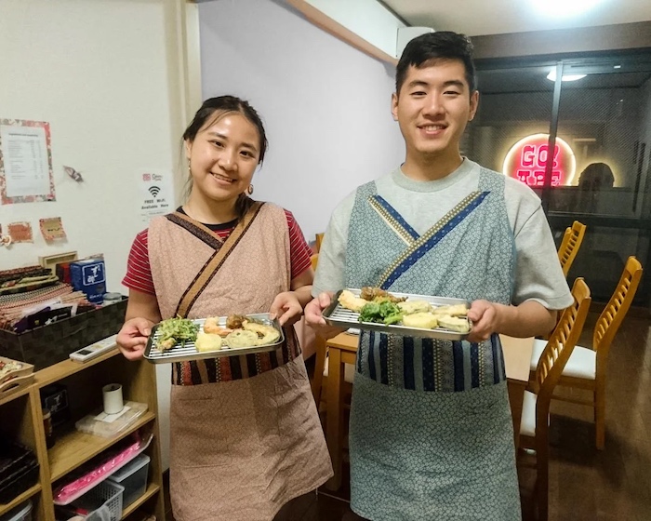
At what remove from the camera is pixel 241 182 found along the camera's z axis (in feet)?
3.79

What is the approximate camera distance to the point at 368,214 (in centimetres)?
105

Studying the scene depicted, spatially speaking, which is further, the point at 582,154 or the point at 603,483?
the point at 582,154

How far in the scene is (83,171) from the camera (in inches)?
62.2

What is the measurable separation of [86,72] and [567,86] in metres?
4.38

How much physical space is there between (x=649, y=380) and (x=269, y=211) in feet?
10.1

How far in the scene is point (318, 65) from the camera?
2.99m

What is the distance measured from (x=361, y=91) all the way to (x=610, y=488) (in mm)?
2964

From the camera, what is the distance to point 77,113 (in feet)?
5.07

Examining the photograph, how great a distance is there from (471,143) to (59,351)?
454cm

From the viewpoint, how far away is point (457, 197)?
39.5 inches

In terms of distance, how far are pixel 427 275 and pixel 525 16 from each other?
3804mm

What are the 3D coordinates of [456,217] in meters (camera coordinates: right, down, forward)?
(0.27, -0.09, 0.98)

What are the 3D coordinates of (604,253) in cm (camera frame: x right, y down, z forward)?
(275, -7, 469)

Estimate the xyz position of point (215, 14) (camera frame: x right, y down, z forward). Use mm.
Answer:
(-474, -1059, 2055)

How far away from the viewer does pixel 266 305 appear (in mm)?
1180

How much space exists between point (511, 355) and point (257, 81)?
175 centimetres

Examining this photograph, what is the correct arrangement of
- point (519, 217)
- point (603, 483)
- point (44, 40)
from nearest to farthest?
1. point (519, 217)
2. point (44, 40)
3. point (603, 483)

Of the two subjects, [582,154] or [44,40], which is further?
[582,154]

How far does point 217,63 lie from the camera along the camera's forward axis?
2.11m

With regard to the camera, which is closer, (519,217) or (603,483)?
(519,217)

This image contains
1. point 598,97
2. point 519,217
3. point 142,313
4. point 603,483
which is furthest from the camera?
point 598,97

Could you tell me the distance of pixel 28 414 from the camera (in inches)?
49.4
